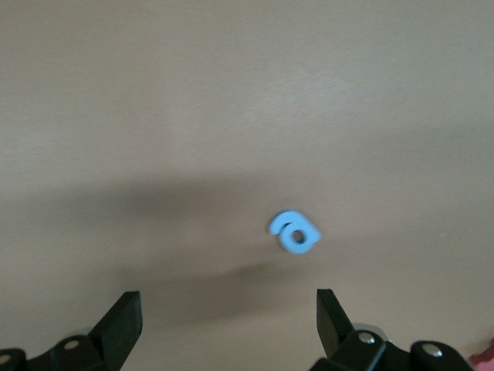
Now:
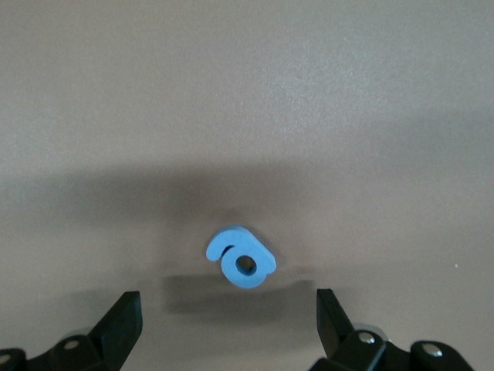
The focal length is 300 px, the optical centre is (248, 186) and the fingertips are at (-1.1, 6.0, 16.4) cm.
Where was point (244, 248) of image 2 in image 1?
[297, 225]
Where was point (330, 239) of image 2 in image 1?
[356, 217]
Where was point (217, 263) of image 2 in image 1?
[277, 236]
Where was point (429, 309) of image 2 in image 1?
[425, 267]
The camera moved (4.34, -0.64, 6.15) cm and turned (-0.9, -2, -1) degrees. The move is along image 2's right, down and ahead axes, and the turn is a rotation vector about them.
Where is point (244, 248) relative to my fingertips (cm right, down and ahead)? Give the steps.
In image 1: (297, 225)
Lens distortion: small
With the camera's turn undone = (297, 225) rotated by (0.9, 2, 1) degrees = (307, 221)
Disparity in x = 307 − 244 = 63 px
Pixels from centre = 307 − 248 = 59 px
Depth = (focal length × move right − pixels from centre × move ahead) ÷ disparity = (300 × 4.34 − 59 × 6.15) ÷ 63 = (1302 − 362.85) ÷ 63 = 939.15 ÷ 63 = 14.9 cm
Right of the camera = (x − centre x) × depth ÷ focal length = (244 − 248) × 14.9 ÷ 300 = -0.2 cm
Down from the camera = (y − centre y) × depth ÷ focal length = (248 − 186) × 14.9 ÷ 300 = 3.1 cm
Offset = (right, down, depth) − fingertips = (-0.2, 3.1, 14.9) − (-1.1, 6.0, 16.4) = (0.9, -2.9, -1.5) cm
Is that point where the fingertips would close? no
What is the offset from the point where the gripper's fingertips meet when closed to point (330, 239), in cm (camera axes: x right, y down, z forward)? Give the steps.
In image 1: (356, 217)
Lens distortion: small
With the camera's turn undone = (356, 217) rotated by (0.9, 2, 1) degrees = (367, 215)
Disparity in x = 367 − 330 = 37 px
Pixels from centre = 367 − 248 = 119 px
Depth = (focal length × move right − pixels from centre × move ahead) ÷ disparity = (300 × 4.34 − 119 × 6.15) ÷ 37 = (1302 − 731.85) ÷ 37 = 570.15 ÷ 37 = 15.4 cm
Right of the camera = (x − centre x) × depth ÷ focal length = (330 − 248) × 15.4 ÷ 300 = 4.2 cm
Down from the camera = (y − centre y) × depth ÷ focal length = (239 − 186) × 15.4 ÷ 300 = 2.7 cm
Offset = (right, down, depth) − fingertips = (4.2, 2.7, 15.4) − (-1.1, 6.0, 16.4) = (5.3, -3.3, -1.0) cm
Is that point where the fingertips would close? no
